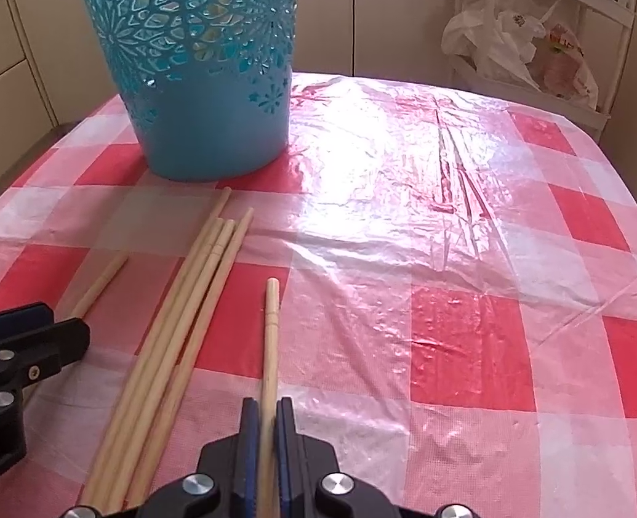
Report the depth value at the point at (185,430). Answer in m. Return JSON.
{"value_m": 0.117}
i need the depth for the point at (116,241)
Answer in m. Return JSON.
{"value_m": 0.184}
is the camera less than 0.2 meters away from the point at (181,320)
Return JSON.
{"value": true}
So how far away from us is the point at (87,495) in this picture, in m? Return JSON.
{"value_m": 0.094}
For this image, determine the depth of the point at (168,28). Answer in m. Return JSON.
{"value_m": 0.143}
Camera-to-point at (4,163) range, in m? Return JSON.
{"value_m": 0.947}
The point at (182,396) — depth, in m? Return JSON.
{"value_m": 0.126}
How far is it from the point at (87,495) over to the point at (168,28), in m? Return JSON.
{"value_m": 0.198}
